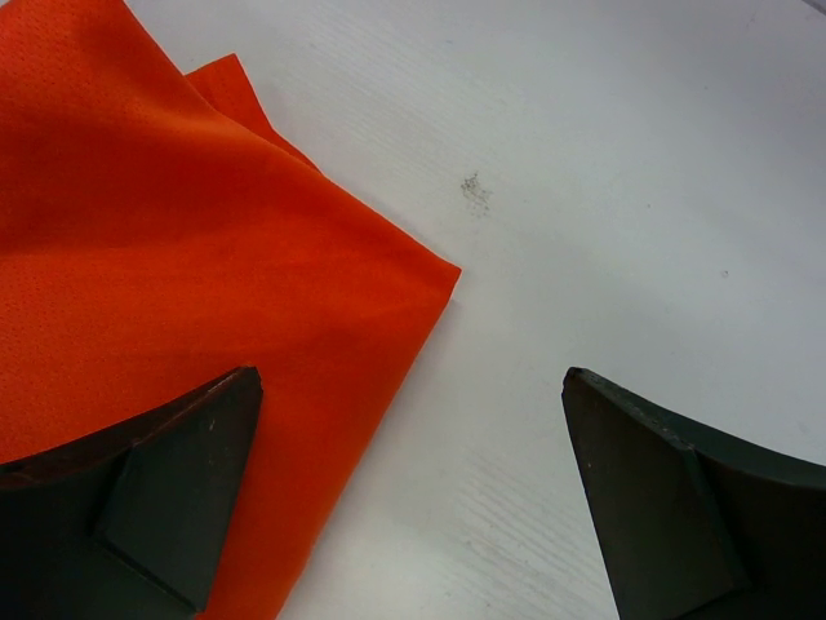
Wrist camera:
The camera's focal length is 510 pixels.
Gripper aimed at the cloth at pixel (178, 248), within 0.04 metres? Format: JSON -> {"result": false}
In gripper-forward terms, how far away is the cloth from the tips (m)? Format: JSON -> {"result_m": 0.038}
